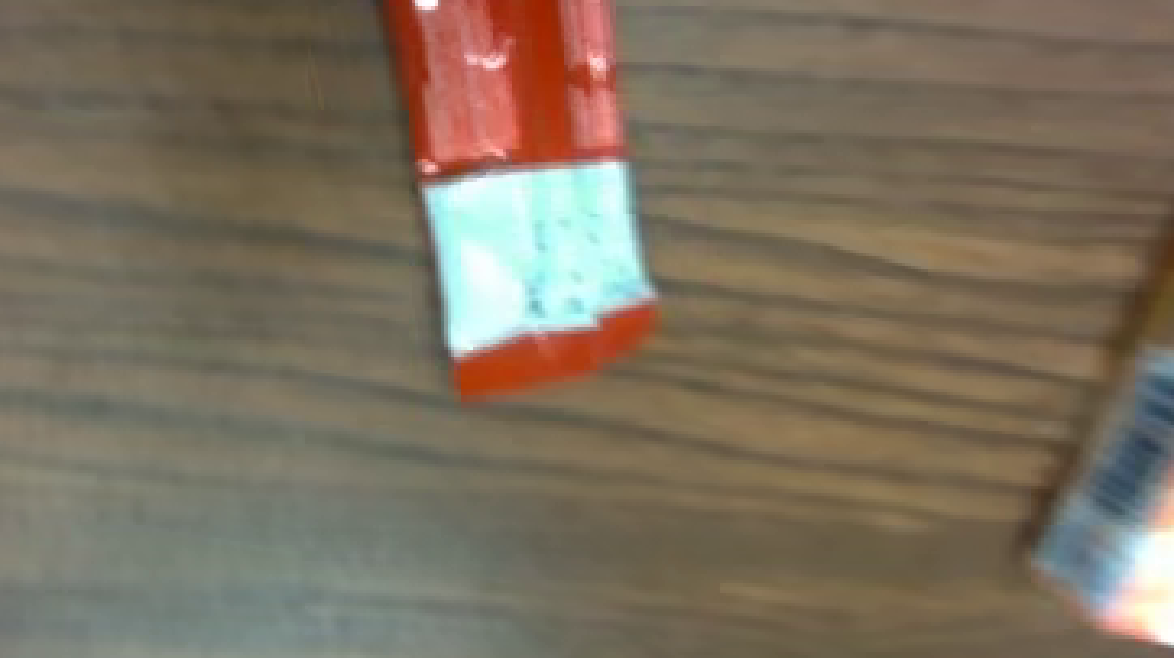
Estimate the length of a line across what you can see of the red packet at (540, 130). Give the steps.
Physical size ≈ 3.1 cm
Edges: (414, 151), (625, 116)
Size in the image = √((625 − 414)² + (151 − 116)²) = 214 px
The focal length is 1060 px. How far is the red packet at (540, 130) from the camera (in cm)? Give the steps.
Distance from the camera = focal length × physical size / size in the image = 1060 × 3.1 / 214 = 15.4 cm
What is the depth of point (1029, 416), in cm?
18.9
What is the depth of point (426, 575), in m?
0.185
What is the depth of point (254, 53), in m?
0.145
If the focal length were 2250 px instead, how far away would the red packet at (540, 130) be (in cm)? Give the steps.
Distance from the camera = focal length × physical size / size in the image = 2250 × 3.1 / 214 = 32.6 cm
